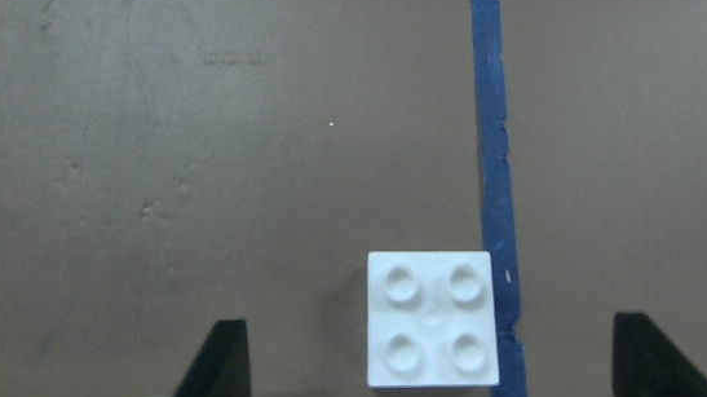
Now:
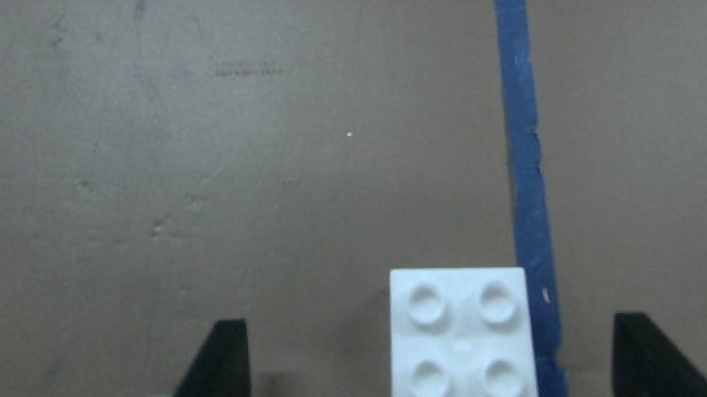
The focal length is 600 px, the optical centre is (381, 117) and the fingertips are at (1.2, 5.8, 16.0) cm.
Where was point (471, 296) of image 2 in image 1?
[441, 277]
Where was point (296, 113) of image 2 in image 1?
[281, 102]
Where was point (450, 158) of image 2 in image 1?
[424, 148]
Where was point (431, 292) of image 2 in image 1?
[405, 273]
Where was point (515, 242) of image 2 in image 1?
[481, 227]
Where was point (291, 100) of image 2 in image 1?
[276, 90]
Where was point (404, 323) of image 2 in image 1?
[380, 301]
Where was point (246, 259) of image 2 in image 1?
[231, 240]
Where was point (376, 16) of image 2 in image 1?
[358, 11]
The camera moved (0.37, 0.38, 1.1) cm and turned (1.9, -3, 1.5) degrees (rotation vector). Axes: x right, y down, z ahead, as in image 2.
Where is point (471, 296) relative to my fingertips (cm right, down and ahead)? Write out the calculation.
In image 1: (441, 277)
Lens distortion: small
With the camera's turn undone = (441, 277) rotated by (-1.9, 3, -1.5) degrees = (478, 298)
Shift in x = 478 − 471 = 7 px, too small to triangulate
Estimated depth ≈ 14.1 cm
Right of the camera = (x − centre x) × depth ÷ focal length = (471 − 381) × 14.1 ÷ 600 = 2.1 cm
Down from the camera = (y − centre y) × depth ÷ focal length = (296 − 117) × 14.1 ÷ 600 = 4.2 cm
Offset = (right, down, depth) − fingertips = (2.1, 4.2, 14.1) − (1.2, 5.8, 16.0) = (0.9, -1.6, -1.9) cm
Would the fingertips close on that exact spot? maybe
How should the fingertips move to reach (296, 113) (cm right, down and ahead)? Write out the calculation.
In image 1: (281, 102)
Lens distortion: small
With the camera's turn undone = (281, 102) rotated by (-1.9, 3, -1.5) degrees = (313, 124)
Shift in x = 313 − 296 = 17 px
Pixels from centre = 313 − 381 = -68 px
Depth = (focal length × move right − pixels from centre × move ahead) ÷ shift = (600 × 0.37 − (-68) × 1.1) ÷ 17 = (222 − (-74.8)) ÷ 17 = 296.8 ÷ 17 = 17.5 cm
Right of the camera = (x − centre x) × depth ÷ focal length = (296 − 381) × 17.5 ÷ 600 = -2.5 cm
Down from the camera = (y − centre y) × depth ÷ focal length = (113 − 117) × 17.5 ÷ 600 = -0.1 cm
Offset = (right, down, depth) − fingertips = (-2.5, -0.1, 17.5) − (1.2, 5.8, 16.0) = (-3.7, -5.9, 1.5) cm
Would the fingertips close on that exact spot? no
